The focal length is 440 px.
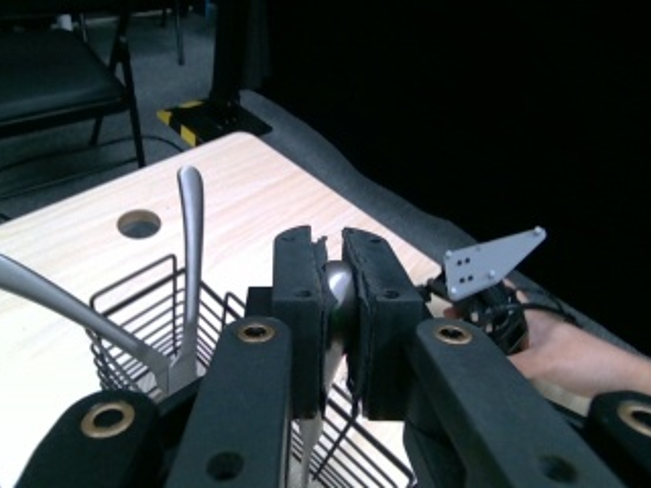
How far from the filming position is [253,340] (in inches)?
2.67

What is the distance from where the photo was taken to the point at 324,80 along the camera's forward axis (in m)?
1.532

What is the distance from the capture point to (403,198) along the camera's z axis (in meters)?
1.564

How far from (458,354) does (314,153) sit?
164.7 centimetres

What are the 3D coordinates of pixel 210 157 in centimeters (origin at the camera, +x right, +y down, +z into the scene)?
(-16.4, -12.3, 61.9)

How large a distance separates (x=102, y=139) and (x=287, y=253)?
67.51 inches

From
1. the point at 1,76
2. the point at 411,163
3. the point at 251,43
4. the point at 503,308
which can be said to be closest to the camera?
the point at 503,308

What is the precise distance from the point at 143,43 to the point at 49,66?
1.250m

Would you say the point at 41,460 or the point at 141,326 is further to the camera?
the point at 141,326

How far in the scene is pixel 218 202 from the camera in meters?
0.558

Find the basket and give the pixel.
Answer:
(135, 306)

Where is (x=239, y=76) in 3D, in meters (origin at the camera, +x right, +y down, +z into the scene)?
(-0.328, -0.634, 1.644)

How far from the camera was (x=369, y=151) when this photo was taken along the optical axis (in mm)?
1546

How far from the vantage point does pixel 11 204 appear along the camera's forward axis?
4.128 feet

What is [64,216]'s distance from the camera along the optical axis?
48.4cm

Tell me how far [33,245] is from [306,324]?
1.572 feet

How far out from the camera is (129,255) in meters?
0.467

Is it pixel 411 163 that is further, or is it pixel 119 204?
pixel 411 163
